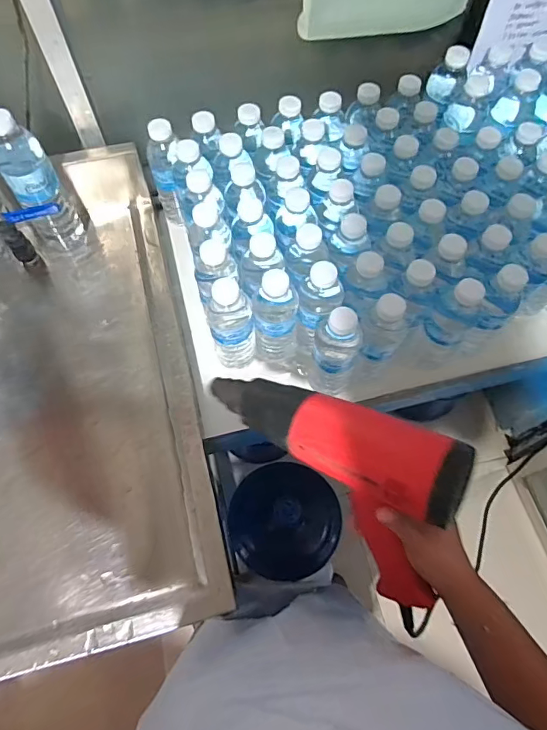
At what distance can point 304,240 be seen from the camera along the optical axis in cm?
57.4

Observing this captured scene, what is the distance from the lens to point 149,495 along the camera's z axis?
0.565 m

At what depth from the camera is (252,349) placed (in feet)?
2.185

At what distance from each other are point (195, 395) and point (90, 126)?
0.402 metres

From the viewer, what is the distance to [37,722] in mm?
1207

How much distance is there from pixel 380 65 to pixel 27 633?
90.6 cm

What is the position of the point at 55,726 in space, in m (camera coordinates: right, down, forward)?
(-0.571, 0.950, 1.229)

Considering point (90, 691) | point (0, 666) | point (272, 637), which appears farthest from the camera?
point (90, 691)

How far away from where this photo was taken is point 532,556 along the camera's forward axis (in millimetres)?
1382

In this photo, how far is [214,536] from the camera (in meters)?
0.547

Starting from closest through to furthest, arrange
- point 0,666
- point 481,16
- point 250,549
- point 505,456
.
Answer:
point 0,666
point 481,16
point 250,549
point 505,456

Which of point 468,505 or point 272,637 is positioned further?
point 468,505

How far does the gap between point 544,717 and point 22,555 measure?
54.5 centimetres

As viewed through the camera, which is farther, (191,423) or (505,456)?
(505,456)

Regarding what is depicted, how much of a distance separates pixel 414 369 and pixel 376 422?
267 millimetres

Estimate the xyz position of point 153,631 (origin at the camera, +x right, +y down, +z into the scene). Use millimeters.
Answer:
(-128, 285, 500)

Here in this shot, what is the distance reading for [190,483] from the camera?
1.877 ft

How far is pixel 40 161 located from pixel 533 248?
2.062ft

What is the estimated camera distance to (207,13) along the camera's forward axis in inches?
30.38

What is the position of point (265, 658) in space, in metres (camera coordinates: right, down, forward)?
(-0.006, 0.214, 0.341)

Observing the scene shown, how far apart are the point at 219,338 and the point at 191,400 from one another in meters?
0.089

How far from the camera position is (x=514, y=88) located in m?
0.659

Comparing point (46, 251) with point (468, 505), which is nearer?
point (46, 251)
